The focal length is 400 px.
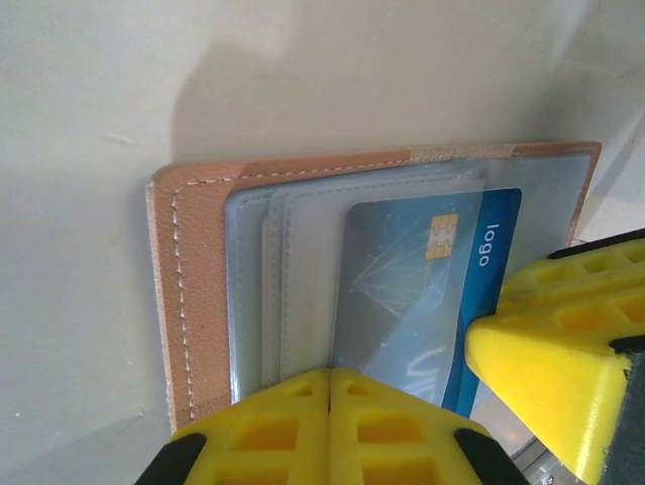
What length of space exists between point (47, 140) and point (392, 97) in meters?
0.064

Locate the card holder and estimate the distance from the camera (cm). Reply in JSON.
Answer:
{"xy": [192, 303], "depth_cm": 6.9}

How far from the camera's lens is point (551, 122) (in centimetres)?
12.9

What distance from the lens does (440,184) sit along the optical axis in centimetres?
9.0

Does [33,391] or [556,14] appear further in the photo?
[556,14]

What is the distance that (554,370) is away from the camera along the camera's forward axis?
0.089 metres

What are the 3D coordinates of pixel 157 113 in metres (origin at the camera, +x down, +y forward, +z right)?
(-0.020, 0.060, -0.025)

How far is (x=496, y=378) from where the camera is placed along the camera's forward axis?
0.344 ft

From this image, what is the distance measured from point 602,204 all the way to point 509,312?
4.42 inches

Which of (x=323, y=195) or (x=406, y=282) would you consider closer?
(x=323, y=195)

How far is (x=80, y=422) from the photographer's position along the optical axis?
2.77 inches

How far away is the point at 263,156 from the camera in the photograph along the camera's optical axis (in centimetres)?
7.3

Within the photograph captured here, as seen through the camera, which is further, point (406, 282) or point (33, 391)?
point (406, 282)

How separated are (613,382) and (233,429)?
0.075m

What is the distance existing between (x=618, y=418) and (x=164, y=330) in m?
0.092

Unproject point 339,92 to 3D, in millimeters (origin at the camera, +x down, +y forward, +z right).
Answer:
(-29, 78, 3)

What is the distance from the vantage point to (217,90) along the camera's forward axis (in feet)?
0.210

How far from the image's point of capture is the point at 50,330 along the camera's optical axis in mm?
62
